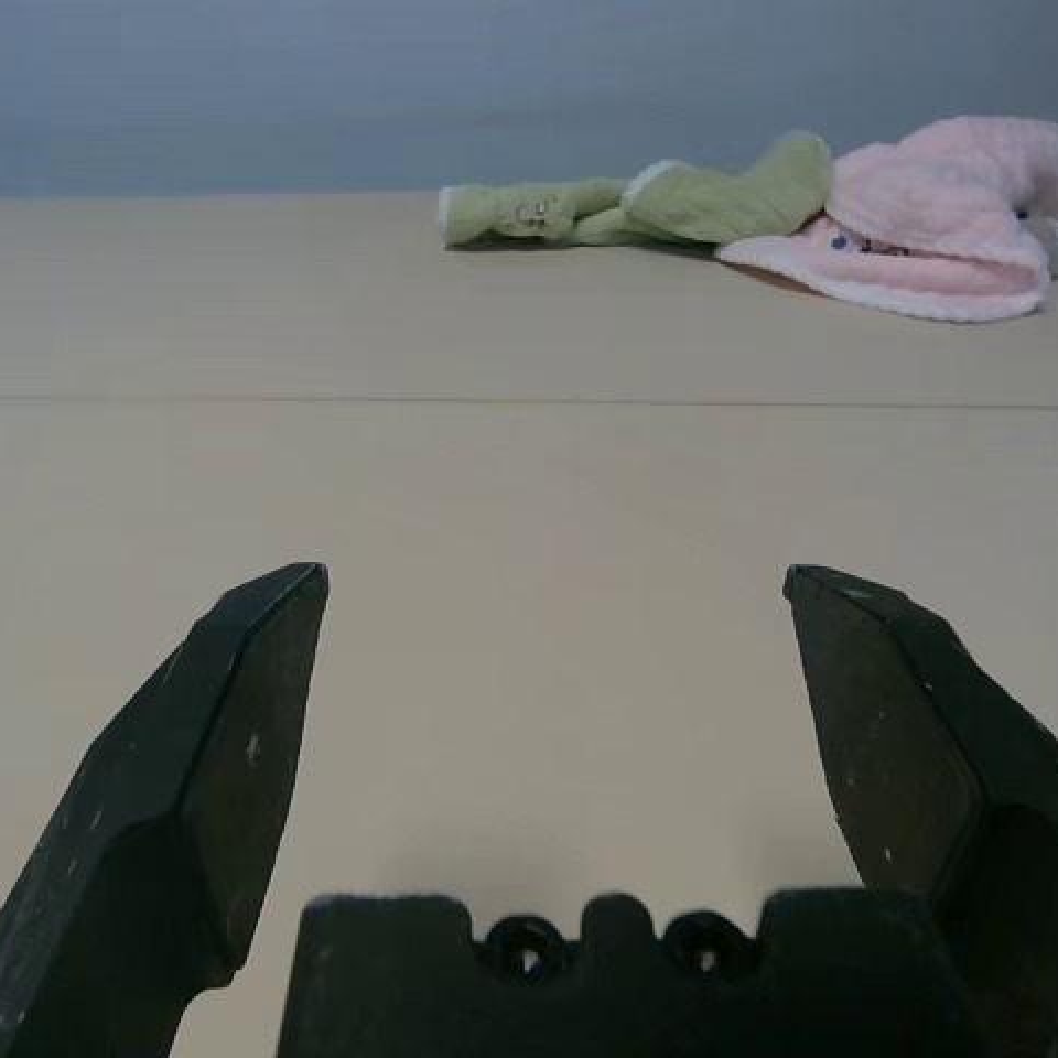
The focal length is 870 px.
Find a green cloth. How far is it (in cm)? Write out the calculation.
Pixel: (682, 203)
Edges: (444, 238), (830, 177)
Size in the image = sqrt((830 - 444)^2 + (238 - 177)^2) = 391 px
Physical size ≈ 28.5 cm
Depth = focal length * physical size / size in the image = 870 * 28.5 / 391 = 63.4 cm
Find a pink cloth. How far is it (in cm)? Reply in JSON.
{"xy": [922, 236], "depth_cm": 53.2}
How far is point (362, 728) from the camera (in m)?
0.23
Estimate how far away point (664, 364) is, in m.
0.47
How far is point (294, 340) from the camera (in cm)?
52.2
